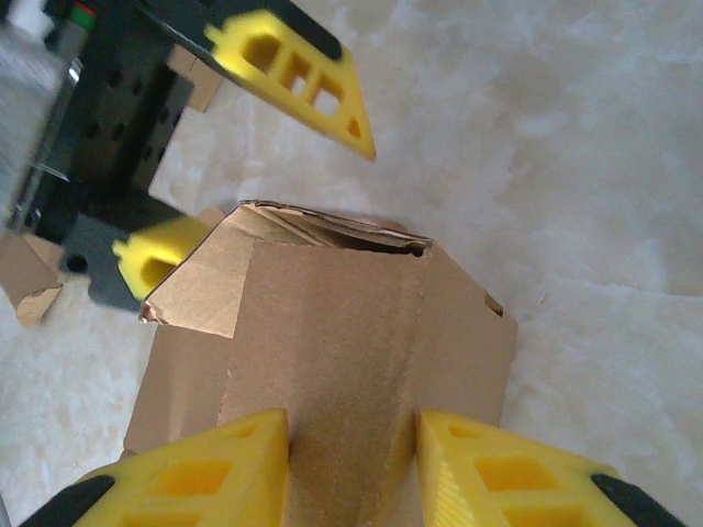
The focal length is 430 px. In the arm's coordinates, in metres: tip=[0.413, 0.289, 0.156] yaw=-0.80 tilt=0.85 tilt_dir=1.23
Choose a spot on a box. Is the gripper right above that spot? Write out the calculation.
Box: at (337, 321)
Going straight down, the gripper lands at: (354, 431)
Error right in the picture ≈ 0.000 m
Error up in the picture ≈ 0.023 m
Picture right, in the arm's axes = (cos(yaw), sin(yaw)) = (cos(-0.80), sin(-0.80)) = (0.697, -0.717)
Picture up, in the arm's axes = (-sin(yaw), cos(yaw)) = (0.717, 0.697)
Move = error right * picture right + error up * picture up = 0.000 * (0.697, -0.717) + 0.023 * (0.717, 0.697) = (0.016, 0.016) m
Target = tip + move = (0.413, 0.289) + (0.016, 0.016) = (0.429, 0.305) m
Length of the move = sqrt(0.016^2 + 0.016^2) = 0.023 m
Lined up (within 0.02 m)? 0.023 >= 0.02, so no
